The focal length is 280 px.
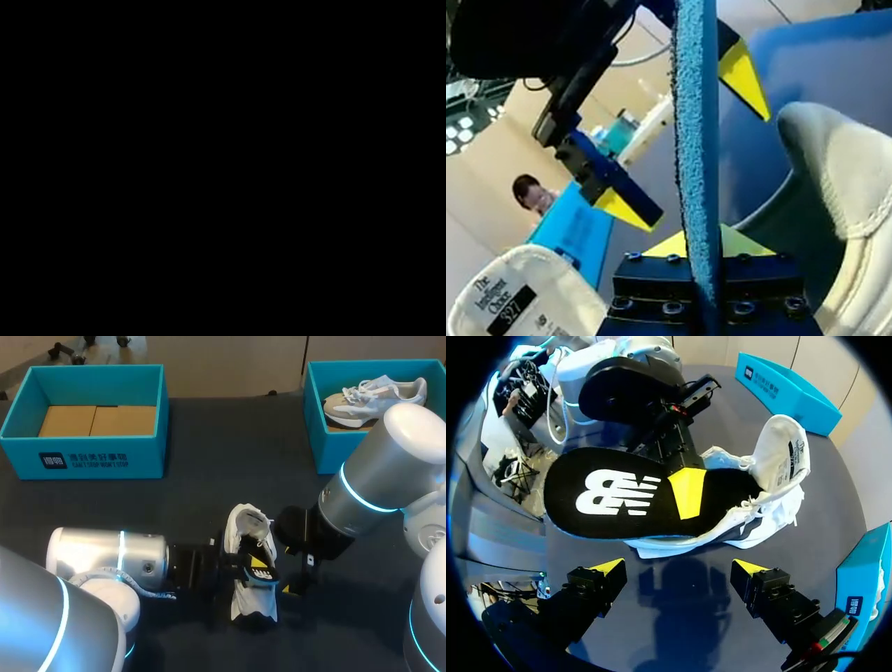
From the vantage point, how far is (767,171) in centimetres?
29.4

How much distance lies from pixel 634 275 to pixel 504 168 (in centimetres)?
271.8

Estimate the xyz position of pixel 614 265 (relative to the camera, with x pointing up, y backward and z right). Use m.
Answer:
(-0.179, -0.486, -0.102)

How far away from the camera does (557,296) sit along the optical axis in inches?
5.04

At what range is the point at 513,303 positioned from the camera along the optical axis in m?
0.12

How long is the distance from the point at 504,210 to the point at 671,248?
2.44 metres

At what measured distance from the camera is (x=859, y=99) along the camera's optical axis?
22.4cm

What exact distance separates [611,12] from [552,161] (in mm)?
2805

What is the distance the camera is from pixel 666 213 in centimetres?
45.5

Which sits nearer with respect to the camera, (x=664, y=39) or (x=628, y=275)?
(x=628, y=275)

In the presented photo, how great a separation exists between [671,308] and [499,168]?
8.915ft

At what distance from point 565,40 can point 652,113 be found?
1.73m

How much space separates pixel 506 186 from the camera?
7.354 feet

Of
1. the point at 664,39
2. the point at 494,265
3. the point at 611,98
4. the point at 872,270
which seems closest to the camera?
the point at 872,270

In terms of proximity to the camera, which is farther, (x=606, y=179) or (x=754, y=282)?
(x=606, y=179)

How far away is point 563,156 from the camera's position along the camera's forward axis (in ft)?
0.56

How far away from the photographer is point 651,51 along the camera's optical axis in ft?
6.70

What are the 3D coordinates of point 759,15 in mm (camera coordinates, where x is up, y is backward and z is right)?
(1116, -1776, 652)

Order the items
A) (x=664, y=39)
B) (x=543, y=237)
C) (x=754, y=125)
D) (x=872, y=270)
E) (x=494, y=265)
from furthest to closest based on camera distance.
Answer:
(x=664, y=39) → (x=543, y=237) → (x=754, y=125) → (x=494, y=265) → (x=872, y=270)

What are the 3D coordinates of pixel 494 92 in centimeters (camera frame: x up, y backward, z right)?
(141.9, -515.8, -387.8)

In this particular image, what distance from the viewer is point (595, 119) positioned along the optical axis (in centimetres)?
243.8

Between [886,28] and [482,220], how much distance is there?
238.6 cm

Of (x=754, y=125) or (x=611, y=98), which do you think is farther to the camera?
(x=611, y=98)
